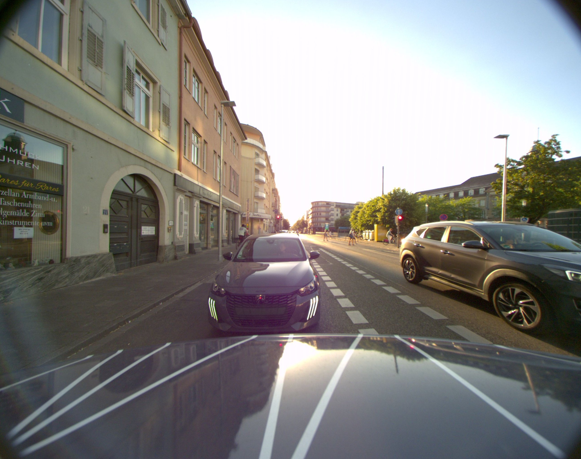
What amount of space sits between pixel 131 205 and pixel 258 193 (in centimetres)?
3111

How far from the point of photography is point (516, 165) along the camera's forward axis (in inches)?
563

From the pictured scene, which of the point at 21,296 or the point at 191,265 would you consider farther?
the point at 191,265

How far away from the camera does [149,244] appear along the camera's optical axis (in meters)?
7.98

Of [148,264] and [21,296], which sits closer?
[21,296]

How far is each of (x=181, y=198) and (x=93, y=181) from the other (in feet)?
13.8

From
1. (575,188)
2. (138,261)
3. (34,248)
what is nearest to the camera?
(34,248)

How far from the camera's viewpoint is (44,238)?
461 centimetres

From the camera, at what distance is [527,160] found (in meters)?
14.3

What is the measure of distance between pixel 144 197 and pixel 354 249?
14099mm

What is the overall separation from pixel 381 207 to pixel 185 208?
86.7ft

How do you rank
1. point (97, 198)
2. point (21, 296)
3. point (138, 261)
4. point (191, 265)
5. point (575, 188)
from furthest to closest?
point (575, 188) → point (191, 265) → point (138, 261) → point (97, 198) → point (21, 296)

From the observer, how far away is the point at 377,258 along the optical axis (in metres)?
11.2

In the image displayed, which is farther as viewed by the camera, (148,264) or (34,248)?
(148,264)

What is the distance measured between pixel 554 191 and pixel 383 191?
672 inches

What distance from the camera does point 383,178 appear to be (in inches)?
1163

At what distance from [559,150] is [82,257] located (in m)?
25.1

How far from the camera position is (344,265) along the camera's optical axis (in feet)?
30.3

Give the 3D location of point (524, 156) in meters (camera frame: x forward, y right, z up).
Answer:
(14.53, 16.69, 5.19)

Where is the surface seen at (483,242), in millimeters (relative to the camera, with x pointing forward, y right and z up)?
(3652, 3483, -243)

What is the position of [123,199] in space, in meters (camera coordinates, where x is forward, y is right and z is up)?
(6.72, -5.42, 0.96)

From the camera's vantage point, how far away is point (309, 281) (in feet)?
10.3

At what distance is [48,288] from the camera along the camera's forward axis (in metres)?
4.38
